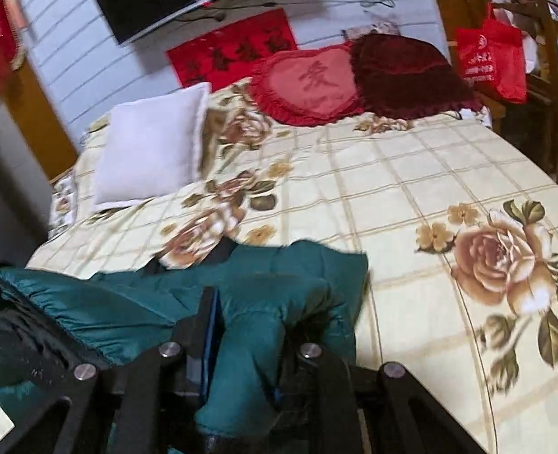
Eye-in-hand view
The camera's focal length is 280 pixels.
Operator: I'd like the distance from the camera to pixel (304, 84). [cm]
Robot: 84.7 cm.
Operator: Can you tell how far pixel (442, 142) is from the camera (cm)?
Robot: Estimated at 50.5 cm.
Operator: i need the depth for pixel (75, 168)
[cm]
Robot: Depth: 84.2 cm.
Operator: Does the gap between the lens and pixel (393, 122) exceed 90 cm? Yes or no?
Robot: No
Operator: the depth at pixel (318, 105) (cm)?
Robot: 84.8 cm.
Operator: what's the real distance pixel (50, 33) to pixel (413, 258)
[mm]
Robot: Straight line: 1548 mm.
